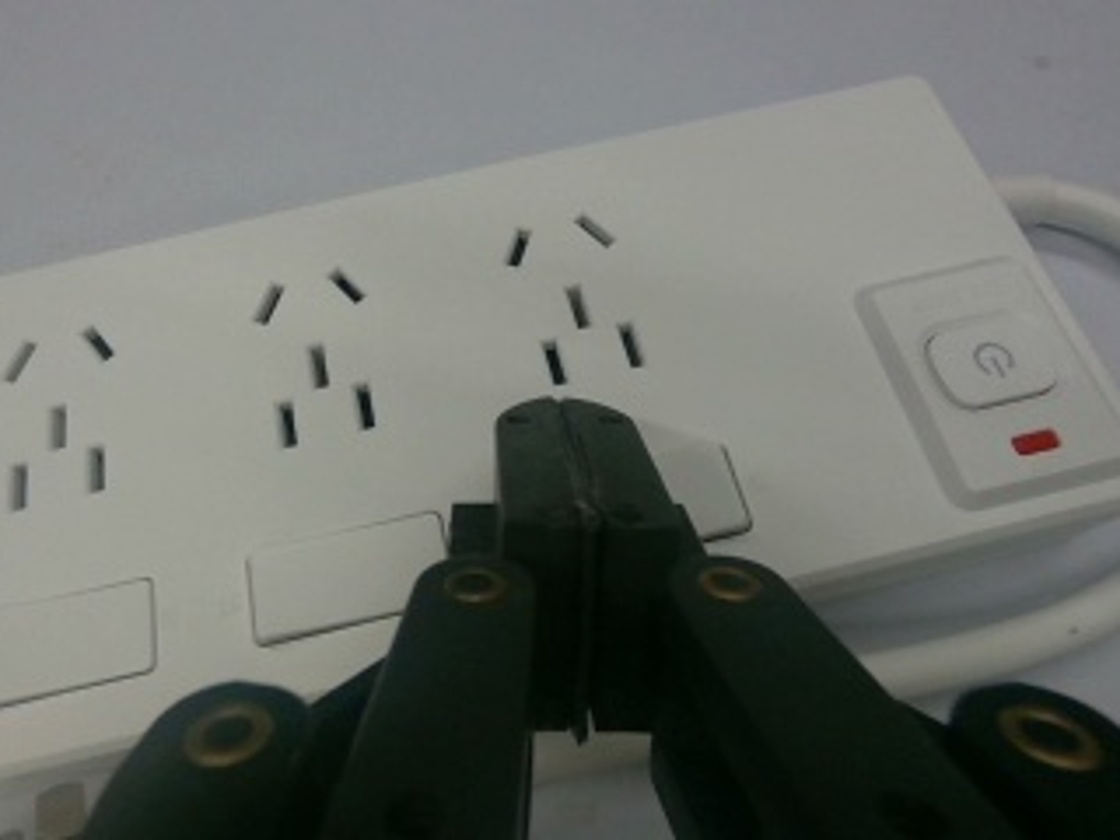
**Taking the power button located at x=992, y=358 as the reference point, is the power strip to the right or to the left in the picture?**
left

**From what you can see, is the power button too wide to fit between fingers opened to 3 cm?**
no

